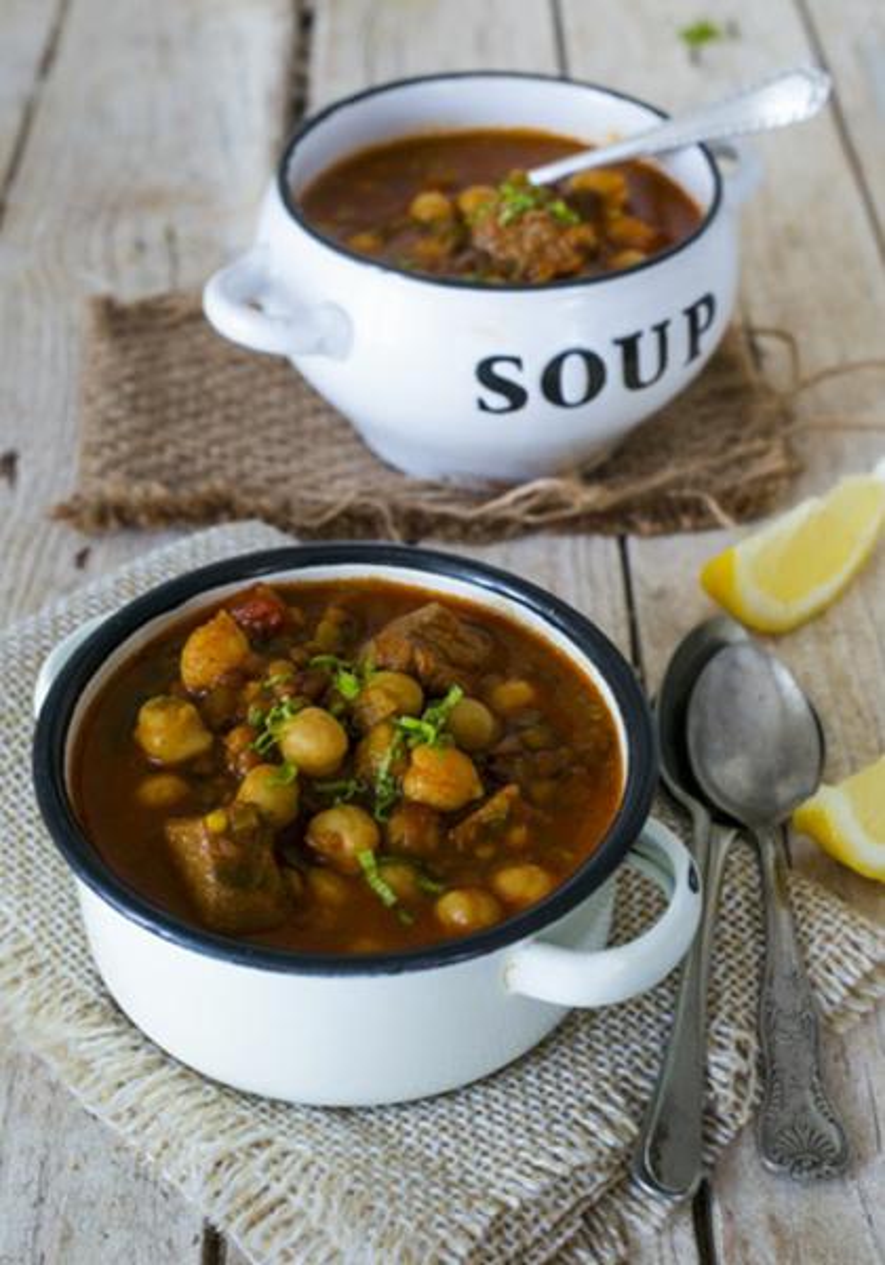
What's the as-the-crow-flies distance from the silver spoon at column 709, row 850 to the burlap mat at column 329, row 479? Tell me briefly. Somewhere around 19.2 cm.
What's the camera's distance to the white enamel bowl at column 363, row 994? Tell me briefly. About 53.8 cm.
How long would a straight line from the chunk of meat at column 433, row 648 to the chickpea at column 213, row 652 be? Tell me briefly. Approximately 4.5 cm.
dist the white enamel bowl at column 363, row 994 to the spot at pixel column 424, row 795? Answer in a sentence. It comes to 4.6 cm.
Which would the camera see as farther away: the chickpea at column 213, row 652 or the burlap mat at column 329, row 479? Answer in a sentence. The more distant is the burlap mat.
